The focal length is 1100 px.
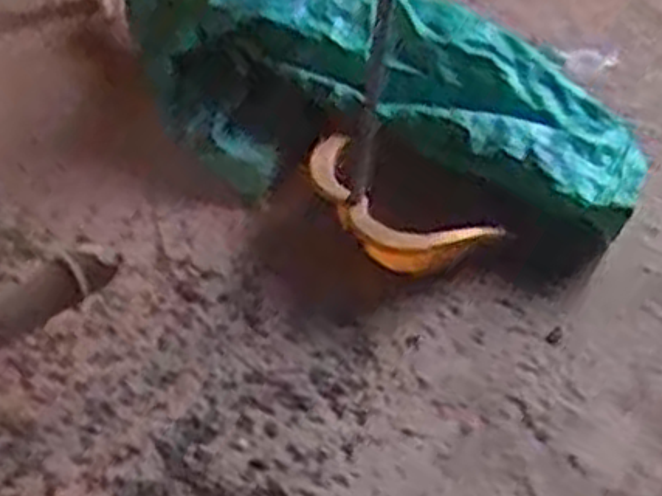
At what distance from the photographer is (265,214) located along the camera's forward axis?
1489 millimetres

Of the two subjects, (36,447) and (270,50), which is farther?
(270,50)

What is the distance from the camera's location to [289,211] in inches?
58.10

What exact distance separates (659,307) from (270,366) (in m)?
0.507

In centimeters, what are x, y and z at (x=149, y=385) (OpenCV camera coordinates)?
(-21.6, 16.3, 130.5)

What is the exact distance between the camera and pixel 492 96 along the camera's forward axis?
143.0 centimetres

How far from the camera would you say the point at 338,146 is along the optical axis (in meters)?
1.439

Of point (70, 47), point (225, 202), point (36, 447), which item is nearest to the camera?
point (36, 447)

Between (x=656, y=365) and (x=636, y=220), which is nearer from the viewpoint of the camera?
(x=656, y=365)

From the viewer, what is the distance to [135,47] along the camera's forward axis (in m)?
1.650

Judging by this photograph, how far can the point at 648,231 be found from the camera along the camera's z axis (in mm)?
1485

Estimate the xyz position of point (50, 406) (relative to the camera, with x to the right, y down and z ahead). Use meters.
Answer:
(-0.329, 0.186, 1.283)

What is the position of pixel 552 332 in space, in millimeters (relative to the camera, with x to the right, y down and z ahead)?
(274, 104, 1362)

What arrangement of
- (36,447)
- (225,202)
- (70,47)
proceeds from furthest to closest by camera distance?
(70,47), (225,202), (36,447)

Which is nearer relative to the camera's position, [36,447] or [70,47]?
[36,447]

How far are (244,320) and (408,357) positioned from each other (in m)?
0.210

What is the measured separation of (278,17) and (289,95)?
0.349 feet

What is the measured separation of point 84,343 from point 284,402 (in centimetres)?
25.9

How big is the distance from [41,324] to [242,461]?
1.026ft

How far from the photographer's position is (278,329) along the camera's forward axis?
1361 millimetres

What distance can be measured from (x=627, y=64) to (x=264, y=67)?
1.952 ft

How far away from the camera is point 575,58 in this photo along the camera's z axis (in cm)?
154.1

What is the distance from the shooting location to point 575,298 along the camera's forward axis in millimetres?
1406
